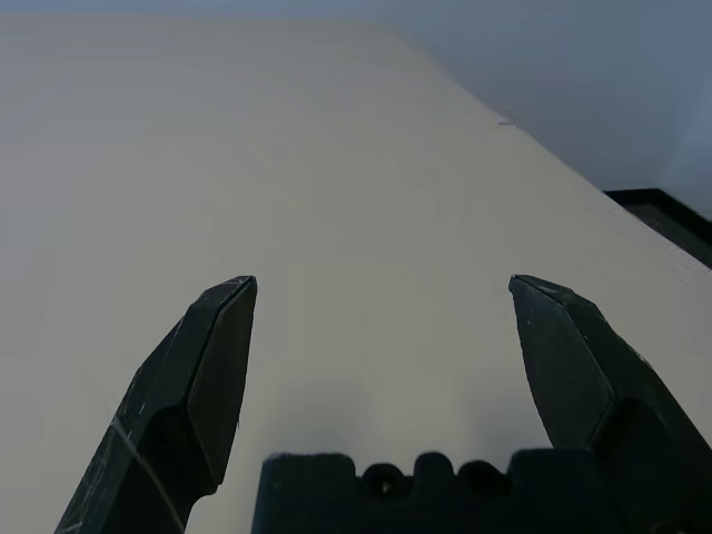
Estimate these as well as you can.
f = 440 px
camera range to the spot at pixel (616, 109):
137.7 centimeters.
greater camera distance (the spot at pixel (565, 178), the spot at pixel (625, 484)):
The spot at pixel (565, 178).
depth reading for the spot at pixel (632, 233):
29.2 centimeters.
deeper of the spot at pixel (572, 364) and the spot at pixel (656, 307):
The spot at pixel (656, 307).
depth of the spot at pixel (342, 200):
30.4 centimeters.
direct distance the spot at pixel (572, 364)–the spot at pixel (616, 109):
160.3 centimeters.
